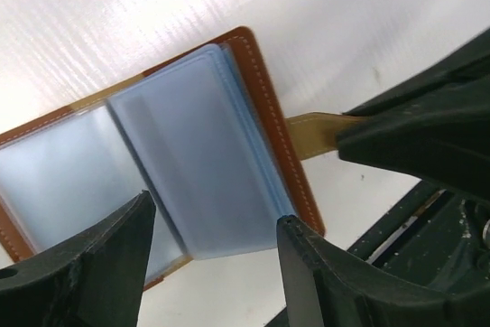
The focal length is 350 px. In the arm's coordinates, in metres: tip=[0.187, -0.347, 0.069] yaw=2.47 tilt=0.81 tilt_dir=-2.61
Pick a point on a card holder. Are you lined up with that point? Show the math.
Card holder: at (191, 131)
Spot straight below the gripper: (199, 211)
Error right in the image ≈ -0.005 m
Error up in the image ≈ 0.038 m
Image right, in the arm's axes = (cos(yaw), sin(yaw)) = (cos(2.47), sin(2.47)) = (-0.783, 0.622)
Image up, in the arm's axes = (-sin(yaw), cos(yaw)) = (-0.622, -0.783)
Move = error right × image right + error up × image up = -0.005 × (-0.783, 0.622) + 0.038 × (-0.622, -0.783) = (-0.020, -0.033) m
New position = tip + move = (0.187, -0.347) + (-0.020, -0.033) = (0.167, -0.380) m
Distance to move = √((-0.020)² + (-0.033)²) = 0.039 m
Lined up (within 0.02 m)? 0.039 ≥ 0.02, so no
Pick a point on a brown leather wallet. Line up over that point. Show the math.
Brown leather wallet: at (241, 41)
Spot straight below the gripper: (199, 211)
Error right in the image ≈ 0.010 m
Error up in the image ≈ 0.073 m
Image right, in the arm's axes = (cos(yaw), sin(yaw)) = (cos(2.47), sin(2.47)) = (-0.783, 0.622)
Image up, in the arm's axes = (-sin(yaw), cos(yaw)) = (-0.622, -0.783)
Move = error right × image right + error up × image up = 0.010 × (-0.783, 0.622) + 0.073 × (-0.622, -0.783) = (-0.053, -0.051) m
New position = tip + move = (0.187, -0.347) + (-0.053, -0.051) = (0.134, -0.398) m
Distance to move = √((-0.053)² + (-0.051)²) = 0.074 m
Lined up before moving (within 0.02 m)? 0.074 ≥ 0.02, so no
